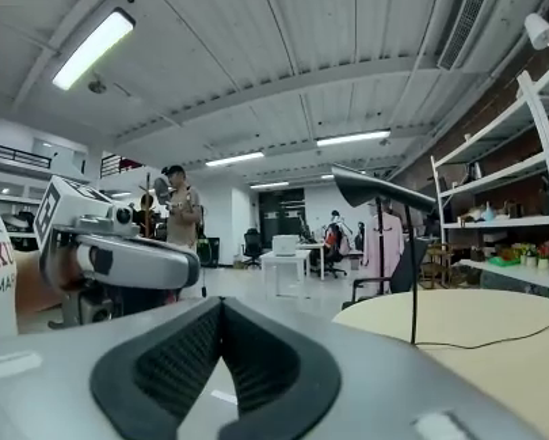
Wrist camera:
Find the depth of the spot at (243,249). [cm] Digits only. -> 549.1
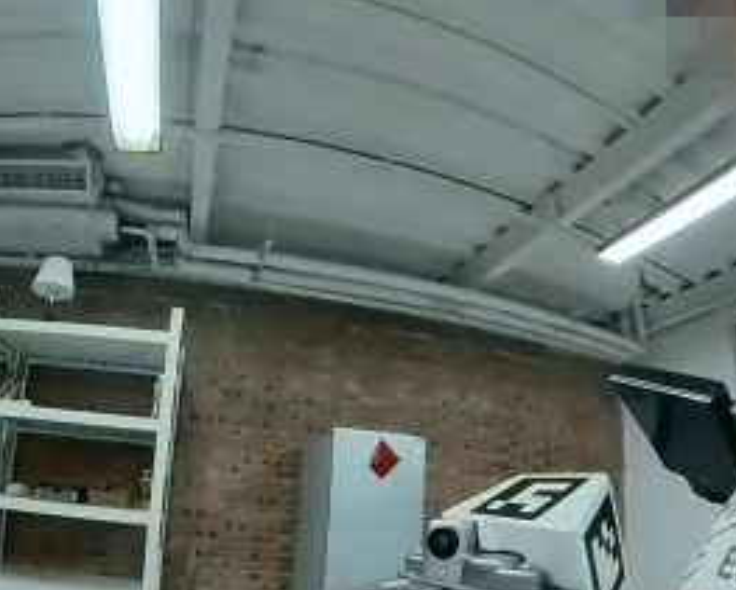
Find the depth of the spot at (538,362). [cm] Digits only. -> 337.3
